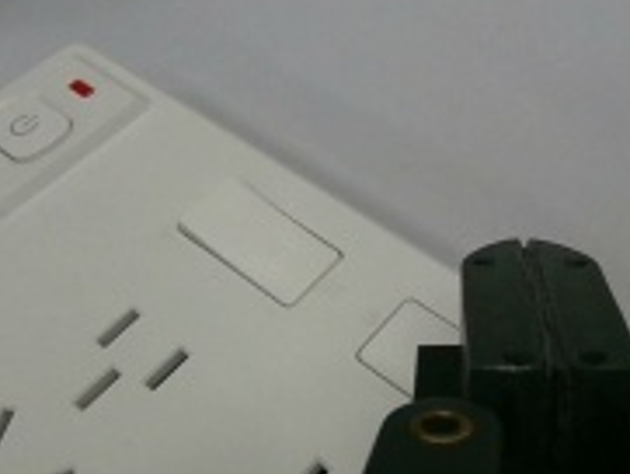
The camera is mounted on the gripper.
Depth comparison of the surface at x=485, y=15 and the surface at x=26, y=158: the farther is the surface at x=485, y=15.
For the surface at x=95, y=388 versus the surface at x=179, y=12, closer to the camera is the surface at x=95, y=388.
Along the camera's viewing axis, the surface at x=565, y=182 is 16.1 centimeters out.
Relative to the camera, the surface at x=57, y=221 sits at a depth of 15.0 centimeters.
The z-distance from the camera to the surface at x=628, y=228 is 15.1 centimeters.
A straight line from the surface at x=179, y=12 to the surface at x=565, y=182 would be 12.3 centimeters long.
